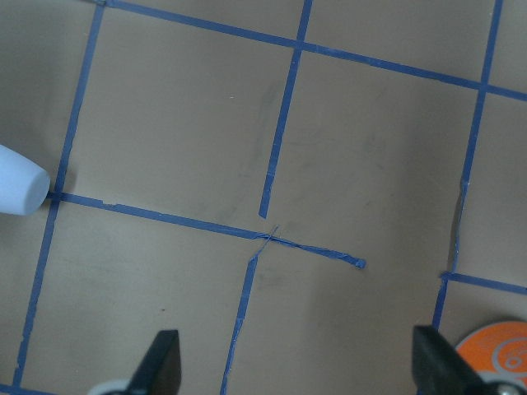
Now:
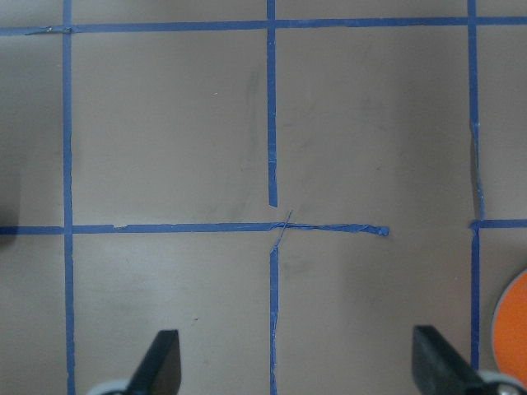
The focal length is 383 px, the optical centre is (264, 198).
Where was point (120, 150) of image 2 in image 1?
[126, 129]
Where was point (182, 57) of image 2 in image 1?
[207, 55]
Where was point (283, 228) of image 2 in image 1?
[267, 240]
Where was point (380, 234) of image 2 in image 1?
[357, 265]
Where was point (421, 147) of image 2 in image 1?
[411, 193]
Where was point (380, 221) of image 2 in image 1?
[359, 254]
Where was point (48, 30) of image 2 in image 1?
out of view
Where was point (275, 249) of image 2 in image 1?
[254, 258]
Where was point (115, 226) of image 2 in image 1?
[104, 203]
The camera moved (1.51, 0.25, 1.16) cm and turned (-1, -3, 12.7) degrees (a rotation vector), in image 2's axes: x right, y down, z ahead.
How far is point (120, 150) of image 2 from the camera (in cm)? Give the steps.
In image 1: (126, 129)
Lens distortion: small
With the camera's turn undone = (126, 129) rotated by (1, 3, -12.7) degrees = (136, 153)
Disparity in x = 136 - 120 = 16 px
Pixels from centre = 136 - 264 = -128 px
Depth = (focal length * move right - pixels from centre * move ahead) / disparity = (383 * 1.51 - (-128) * 1.16) / 16 = (578.33 - (-148.48)) / 16 = 726.81 / 16 = 45.4 cm
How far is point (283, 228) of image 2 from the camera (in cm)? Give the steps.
In image 1: (267, 240)
Lens distortion: small
With the camera's turn undone = (267, 240) rotated by (1, 3, -12.7) degrees = (295, 229)
Disparity in x = 295 - 283 = 12 px
Pixels from centre = 295 - 264 = 31 px
Depth = (focal length * move right - pixels from centre * move ahead) / disparity = (383 * 1.51 - 31 * 1.16) / 12 = (578.33 - 35.96) / 12 = 542.37 / 12 = 45.2 cm
